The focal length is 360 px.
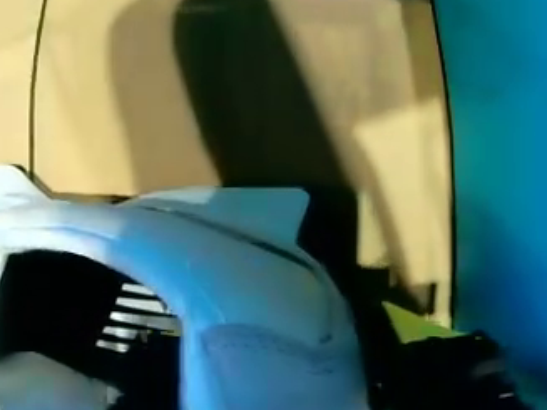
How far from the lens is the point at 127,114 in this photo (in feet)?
0.499

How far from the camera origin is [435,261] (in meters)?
0.148

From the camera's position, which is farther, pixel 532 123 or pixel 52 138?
pixel 52 138

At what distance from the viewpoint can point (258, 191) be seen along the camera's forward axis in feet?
0.469

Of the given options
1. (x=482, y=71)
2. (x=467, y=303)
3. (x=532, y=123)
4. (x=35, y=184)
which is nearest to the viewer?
(x=532, y=123)

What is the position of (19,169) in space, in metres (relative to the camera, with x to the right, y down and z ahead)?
(-0.139, -0.015, 0.155)

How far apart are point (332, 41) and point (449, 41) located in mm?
53

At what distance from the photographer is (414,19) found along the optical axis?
0.459 ft

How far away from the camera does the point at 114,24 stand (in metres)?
0.149

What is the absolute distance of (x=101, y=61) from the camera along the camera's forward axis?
151 mm

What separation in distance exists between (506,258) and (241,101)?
0.406 ft

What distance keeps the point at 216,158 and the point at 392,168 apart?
0.076m

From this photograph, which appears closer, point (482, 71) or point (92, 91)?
point (482, 71)

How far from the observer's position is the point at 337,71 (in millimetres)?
144

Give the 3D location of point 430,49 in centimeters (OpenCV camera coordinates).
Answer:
(7.2, -7.2, 14.1)

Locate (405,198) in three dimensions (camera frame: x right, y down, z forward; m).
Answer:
(0.057, -0.002, 0.146)

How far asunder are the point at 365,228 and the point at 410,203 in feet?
0.075

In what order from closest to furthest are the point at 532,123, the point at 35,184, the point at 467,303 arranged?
the point at 532,123 → the point at 467,303 → the point at 35,184

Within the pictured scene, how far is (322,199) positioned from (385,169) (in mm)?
30

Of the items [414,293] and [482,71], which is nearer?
[482,71]

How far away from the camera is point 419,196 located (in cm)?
14.6

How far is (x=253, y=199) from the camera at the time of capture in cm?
13.6

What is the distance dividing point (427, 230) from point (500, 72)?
0.251 feet
